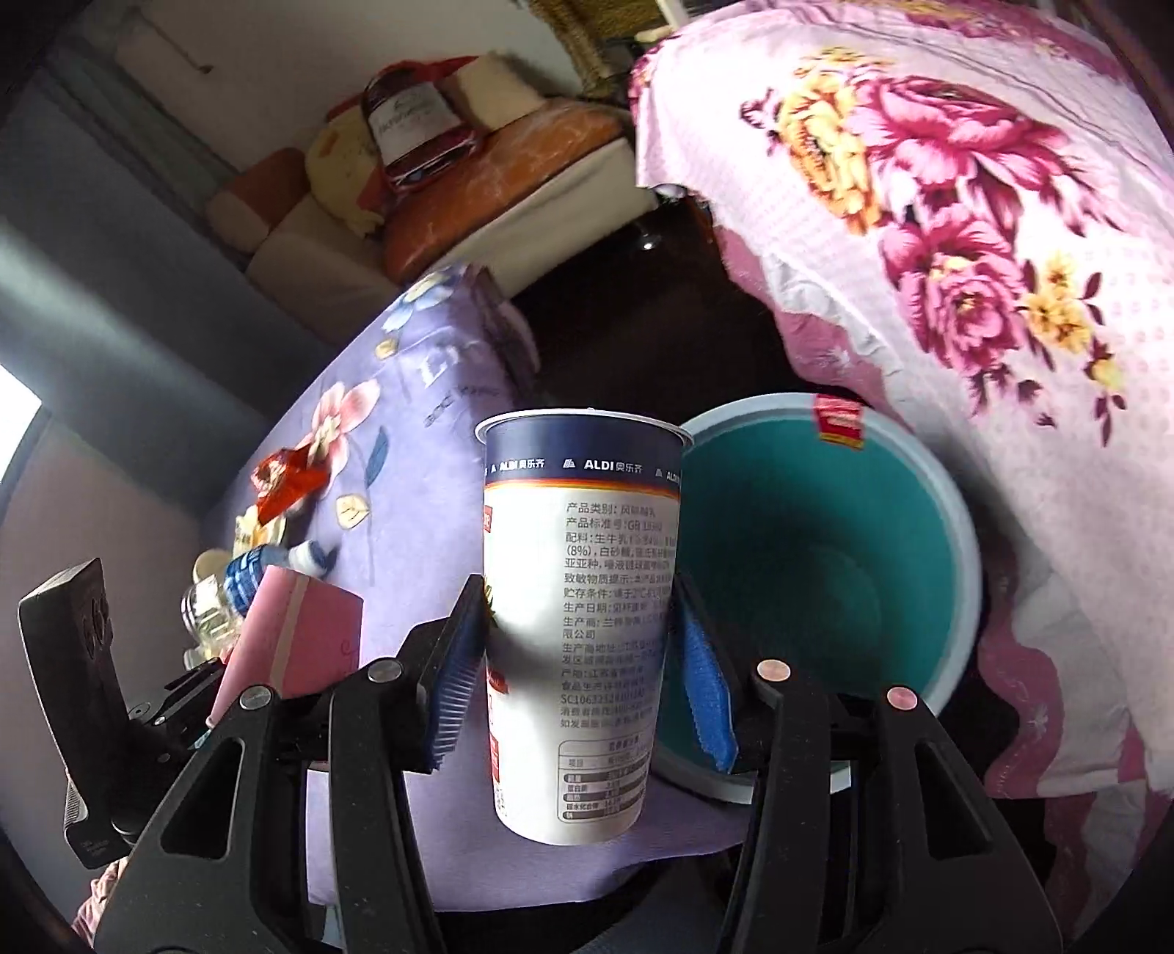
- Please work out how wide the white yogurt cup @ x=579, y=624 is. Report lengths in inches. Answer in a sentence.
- The white yogurt cup @ x=579, y=624 measures 1.8 in across.
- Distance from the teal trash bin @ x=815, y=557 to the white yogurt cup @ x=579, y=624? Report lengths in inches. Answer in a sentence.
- The teal trash bin @ x=815, y=557 lies at a distance from the white yogurt cup @ x=579, y=624 of about 14.4 in.
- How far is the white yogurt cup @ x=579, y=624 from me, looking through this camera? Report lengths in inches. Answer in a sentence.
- From the look of it, the white yogurt cup @ x=579, y=624 is 4.0 in from the camera.
